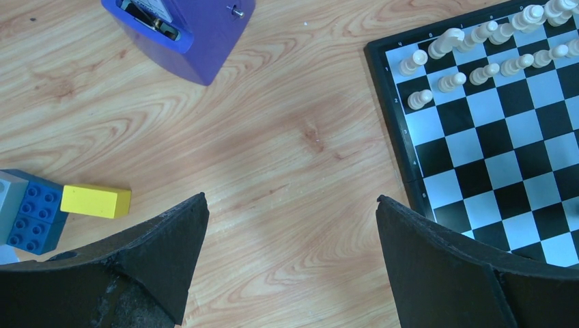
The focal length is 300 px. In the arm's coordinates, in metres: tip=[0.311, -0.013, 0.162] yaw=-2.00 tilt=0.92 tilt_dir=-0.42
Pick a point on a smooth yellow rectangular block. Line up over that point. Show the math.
Smooth yellow rectangular block: pixel (95, 201)
Going straight down, the gripper lands at: (293, 188)
Error right in the image ≈ -0.183 m
Error up in the image ≈ -0.012 m
Image right, in the arm's axes = (cos(yaw), sin(yaw)) = (cos(-2.00), sin(-2.00)) = (-0.416, -0.909)
Image up, in the arm's axes = (-sin(yaw), cos(yaw)) = (0.909, -0.416)
Move = error right * image right + error up * image up = -0.183 * (-0.416, -0.909) + (-0.012) * (0.909, -0.416) = (0.065, 0.171) m
New position = tip + move = (0.311, -0.013) + (0.065, 0.171) = (0.376, 0.158) m
Distance to move = sqrt(0.065^2 + 0.171^2) = 0.183 m
Already lined up (within 0.02 m)? 0.183 >= 0.02, so no
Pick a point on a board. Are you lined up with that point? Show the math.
Board: pixel (485, 145)
Going straight down, the gripper lands at: (293, 188)
Error right in the image ≈ 0.189 m
Error up in the image ≈ 0.045 m
Image right, in the arm's axes = (cos(yaw), sin(yaw)) = (cos(-2.00), sin(-2.00)) = (-0.416, -0.909)
Image up, in the arm's axes = (-sin(yaw), cos(yaw)) = (0.909, -0.416)
Move = error right * image right + error up * image up = 0.189 * (-0.416, -0.909) + 0.045 * (0.909, -0.416) = (-0.038, -0.191) m
New position = tip + move = (0.311, -0.013) + (-0.038, -0.191) = (0.273, -0.204) m
Distance to move = sqrt((-0.038)^2 + (-0.191)^2) = 0.195 m
Lined up (within 0.02 m)? 0.195 >= 0.02, so no
